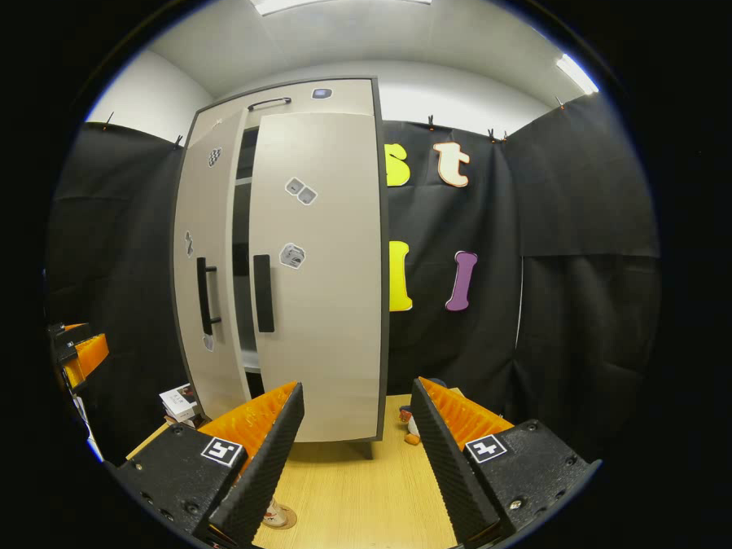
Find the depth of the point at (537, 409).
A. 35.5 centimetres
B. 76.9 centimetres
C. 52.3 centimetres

B. 76.9 centimetres

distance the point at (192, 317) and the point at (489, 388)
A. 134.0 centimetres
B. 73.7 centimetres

A. 134.0 centimetres

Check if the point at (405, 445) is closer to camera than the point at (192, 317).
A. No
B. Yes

A. No

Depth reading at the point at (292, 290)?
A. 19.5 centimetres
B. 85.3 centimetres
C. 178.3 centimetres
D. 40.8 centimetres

D. 40.8 centimetres

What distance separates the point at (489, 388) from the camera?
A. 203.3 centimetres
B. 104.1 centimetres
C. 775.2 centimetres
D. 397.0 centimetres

B. 104.1 centimetres

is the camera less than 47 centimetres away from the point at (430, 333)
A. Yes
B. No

B. No

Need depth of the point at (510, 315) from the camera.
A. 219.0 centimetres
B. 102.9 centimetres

B. 102.9 centimetres

